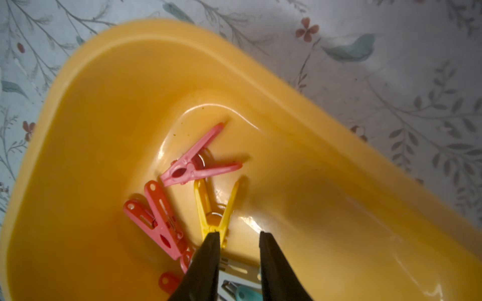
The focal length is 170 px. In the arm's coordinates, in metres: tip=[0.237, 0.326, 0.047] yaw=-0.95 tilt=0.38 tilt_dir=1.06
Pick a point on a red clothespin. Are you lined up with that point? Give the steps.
Red clothespin: at (156, 221)
Going straight down, the gripper lands at: (246, 217)
Error right in the image ≈ -0.063 m
Error up in the image ≈ -0.003 m
Image right, in the arm's axes = (cos(yaw), sin(yaw)) = (cos(-0.95), sin(-0.95)) = (0.582, -0.813)
Image up, in the arm's axes = (-sin(yaw), cos(yaw)) = (0.813, 0.582)
Move = error right × image right + error up × image up = -0.063 × (0.582, -0.813) + (-0.003) × (0.813, 0.582) = (-0.039, 0.049) m
Target = tip + move = (0.237, 0.326) + (-0.039, 0.049) = (0.198, 0.375) m
Distance to move = √((-0.039)² + 0.049²) = 0.063 m
Lined up (within 0.02 m)? 0.063 ≥ 0.02, so no
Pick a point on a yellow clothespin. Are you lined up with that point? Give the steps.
Yellow clothespin: at (227, 215)
Going straight down, the gripper lands at: (246, 217)
Error right in the image ≈ -0.012 m
Error up in the image ≈ 0.006 m
Image right, in the arm's axes = (cos(yaw), sin(yaw)) = (cos(-0.95), sin(-0.95)) = (0.582, -0.813)
Image up, in the arm's axes = (-sin(yaw), cos(yaw)) = (0.813, 0.582)
Move = error right × image right + error up × image up = -0.012 × (0.582, -0.813) + 0.006 × (0.813, 0.582) = (-0.002, 0.013) m
Target = tip + move = (0.237, 0.326) + (-0.002, 0.013) = (0.235, 0.339) m
Distance to move = √((-0.002)² + 0.013²) = 0.013 m
Lined up (within 0.02 m)? 0.013 < 0.02, so yes
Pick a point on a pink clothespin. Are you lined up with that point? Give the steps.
Pink clothespin: at (196, 168)
Going straight down, the gripper lands at: (246, 217)
Error right in the image ≈ -0.032 m
Error up in the image ≈ 0.035 m
Image right, in the arm's axes = (cos(yaw), sin(yaw)) = (cos(-0.95), sin(-0.95)) = (0.582, -0.813)
Image up, in the arm's axes = (-sin(yaw), cos(yaw)) = (0.813, 0.582)
Move = error right × image right + error up × image up = -0.032 × (0.582, -0.813) + 0.035 × (0.813, 0.582) = (0.010, 0.046) m
Target = tip + move = (0.237, 0.326) + (0.010, 0.046) = (0.247, 0.372) m
Distance to move = √(0.010² + 0.046²) = 0.047 m
Lined up (within 0.02 m)? 0.047 ≥ 0.02, so no
